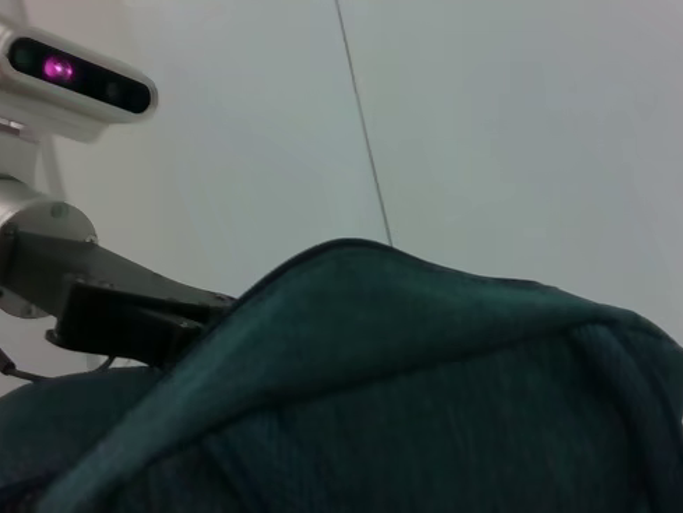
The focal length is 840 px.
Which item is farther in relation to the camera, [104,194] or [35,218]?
[104,194]

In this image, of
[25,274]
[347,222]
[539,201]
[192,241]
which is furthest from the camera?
[192,241]

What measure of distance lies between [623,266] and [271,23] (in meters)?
0.444

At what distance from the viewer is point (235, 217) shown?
97.0cm

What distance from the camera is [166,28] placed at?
1.007 metres

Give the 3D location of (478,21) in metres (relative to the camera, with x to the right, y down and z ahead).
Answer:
(0.107, -0.183, 0.659)

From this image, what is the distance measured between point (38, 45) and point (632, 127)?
1.254ft

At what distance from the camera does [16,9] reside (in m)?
1.373

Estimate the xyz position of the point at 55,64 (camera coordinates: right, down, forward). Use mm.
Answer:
(-137, -92, 412)

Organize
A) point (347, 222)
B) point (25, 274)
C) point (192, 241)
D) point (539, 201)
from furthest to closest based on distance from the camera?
point (192, 241)
point (347, 222)
point (539, 201)
point (25, 274)

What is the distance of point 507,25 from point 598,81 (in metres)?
0.090

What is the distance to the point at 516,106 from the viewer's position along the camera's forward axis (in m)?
0.646

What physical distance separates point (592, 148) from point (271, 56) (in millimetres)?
385

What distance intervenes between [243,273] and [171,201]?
0.177 metres

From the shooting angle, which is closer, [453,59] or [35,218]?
[35,218]

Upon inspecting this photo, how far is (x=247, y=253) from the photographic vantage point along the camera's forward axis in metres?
0.963

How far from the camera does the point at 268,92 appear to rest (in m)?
0.879

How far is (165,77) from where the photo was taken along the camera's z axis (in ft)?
3.386

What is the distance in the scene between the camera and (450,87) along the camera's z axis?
27.24 inches

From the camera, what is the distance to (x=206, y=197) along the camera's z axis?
1.012 meters

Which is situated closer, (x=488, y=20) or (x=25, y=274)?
(x=25, y=274)

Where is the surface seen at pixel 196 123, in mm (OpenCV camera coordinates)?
(-170, -156, 999)

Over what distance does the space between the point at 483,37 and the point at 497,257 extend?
175 millimetres
